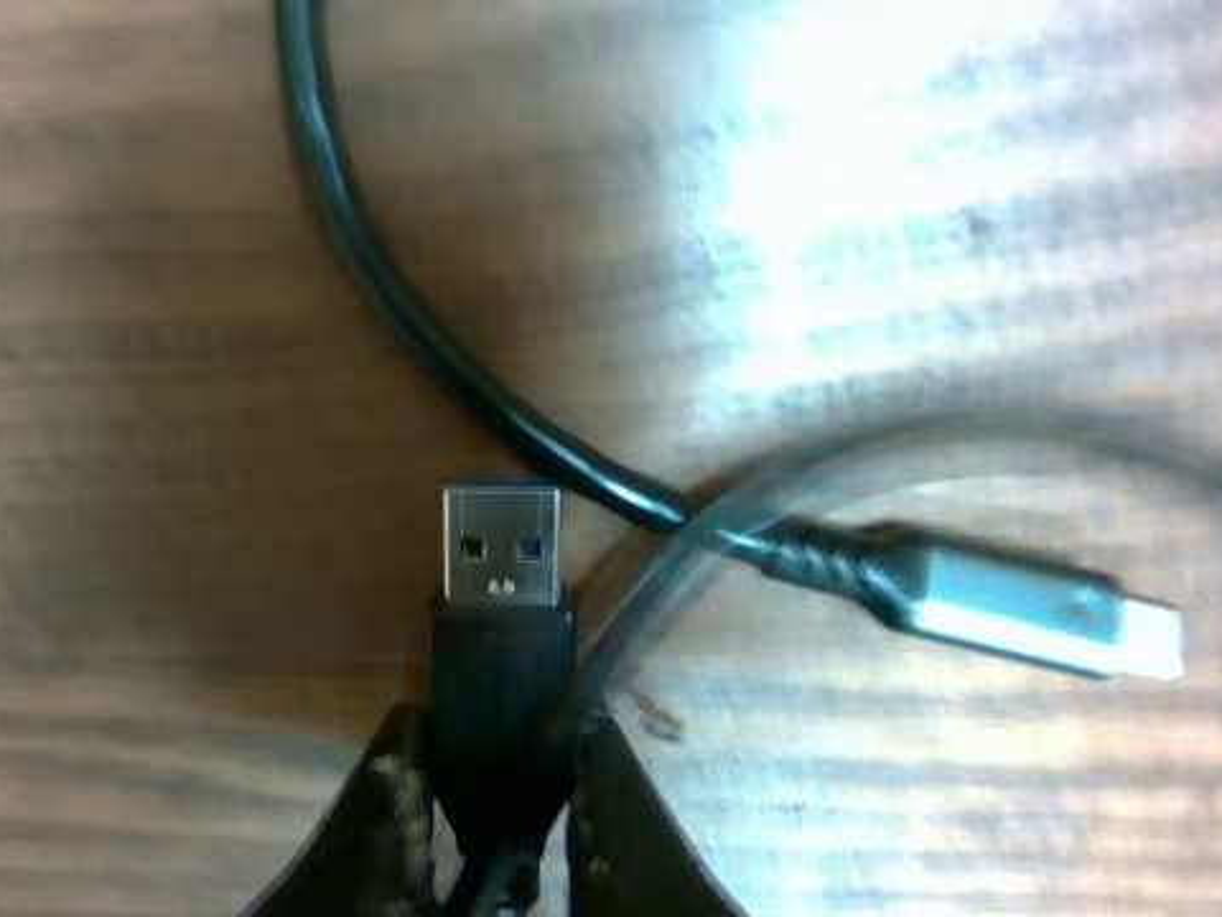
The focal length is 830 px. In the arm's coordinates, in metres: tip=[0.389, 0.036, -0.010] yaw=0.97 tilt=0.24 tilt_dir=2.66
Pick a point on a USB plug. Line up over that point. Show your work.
USB plug: pixel (497, 554)
Where the gripper would land: (511, 753)
Error right in the image ≈ -0.002 m
Error up in the image ≈ 0.025 m
Image right, in the arm's axes = (cos(yaw), sin(yaw)) = (cos(0.97), sin(0.97)) = (0.565, 0.825)
Image up, in the arm's axes = (-sin(yaw), cos(yaw)) = (-0.825, 0.565)
Move = error right × image right + error up × image up = -0.002 × (0.565, 0.825) + 0.025 × (-0.825, 0.565) = (-0.022, 0.012) m
Target = tip + move = (0.389, 0.036) + (-0.022, 0.012) = (0.367, 0.048) m
Length of the move = √((-0.022)² + 0.012²) = 0.025 m
Lined up already (within 0.02 m)? 0.025 ≥ 0.02, so no
